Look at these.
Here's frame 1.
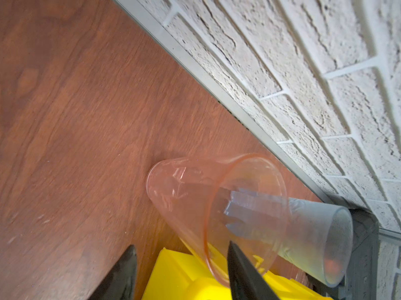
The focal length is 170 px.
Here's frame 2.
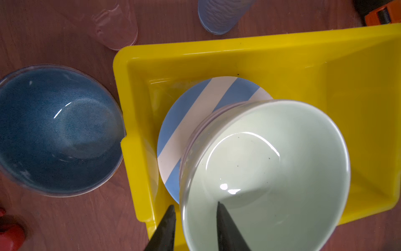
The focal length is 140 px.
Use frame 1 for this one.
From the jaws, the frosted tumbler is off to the right as seen in the photo.
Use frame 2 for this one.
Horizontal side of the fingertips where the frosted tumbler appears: left
